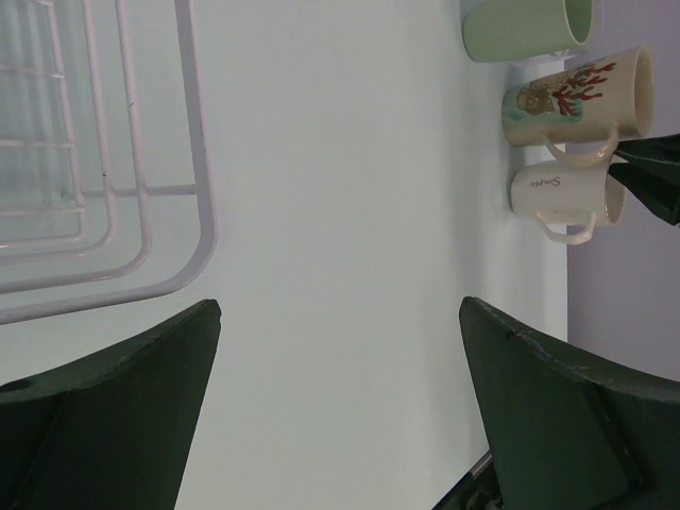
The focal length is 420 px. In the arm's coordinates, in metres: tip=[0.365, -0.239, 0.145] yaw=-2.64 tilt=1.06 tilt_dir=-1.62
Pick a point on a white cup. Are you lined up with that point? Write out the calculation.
White cup: pixel (558, 191)
Where the gripper would land if lowered vertically: (188, 282)
Error right in the picture: about 0.417 m
Error up in the picture: about 0.080 m
Picture right, in the arm's axes = (cos(yaw), sin(yaw)) = (cos(-2.64), sin(-2.64)) = (-0.877, -0.481)
Picture up, in the arm's axes = (-sin(yaw), cos(yaw)) = (0.481, -0.877)
Move = error right * picture right + error up * picture up = 0.417 * (-0.877, -0.481) + 0.080 * (0.481, -0.877) = (-0.327, -0.271) m
New position = tip + move = (0.365, -0.239) + (-0.327, -0.271) = (0.038, -0.510) m
Length of the move = sqrt((-0.327)^2 + (-0.271)^2) = 0.425 m
Lined up (within 0.02 m)? 0.425 >= 0.02, so no
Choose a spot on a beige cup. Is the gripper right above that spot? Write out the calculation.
Beige cup: pixel (574, 96)
Where the gripper would land if lowered vertically: (188, 282)
Error right in the picture: about 0.393 m
Error up in the picture: about 0.179 m
Picture right, in the arm's axes = (cos(yaw), sin(yaw)) = (cos(-2.64), sin(-2.64)) = (-0.877, -0.481)
Picture up, in the arm's axes = (-sin(yaw), cos(yaw)) = (0.481, -0.877)
Move = error right * picture right + error up * picture up = 0.393 * (-0.877, -0.481) + 0.179 * (0.481, -0.877) = (-0.259, -0.346) m
New position = tip + move = (0.365, -0.239) + (-0.259, -0.346) = (0.106, -0.585) m
Length of the move = sqrt((-0.259)^2 + (-0.346)^2) = 0.432 m
Lined up (within 0.02 m)? 0.432 >= 0.02, so no
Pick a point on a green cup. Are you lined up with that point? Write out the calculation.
Green cup: pixel (526, 27)
Where the gripper would land if lowered vertically: (188, 282)
Error right in the picture: about 0.304 m
Error up in the picture: about 0.227 m
Picture right, in the arm's axes = (cos(yaw), sin(yaw)) = (cos(-2.64), sin(-2.64)) = (-0.877, -0.481)
Picture up, in the arm's axes = (-sin(yaw), cos(yaw)) = (0.481, -0.877)
Move = error right * picture right + error up * picture up = 0.304 * (-0.877, -0.481) + 0.227 * (0.481, -0.877) = (-0.157, -0.345) m
New position = tip + move = (0.365, -0.239) + (-0.157, -0.345) = (0.208, -0.584) m
Length of the move = sqrt((-0.157)^2 + (-0.345)^2) = 0.379 m
Lined up (within 0.02 m)? 0.379 >= 0.02, so no
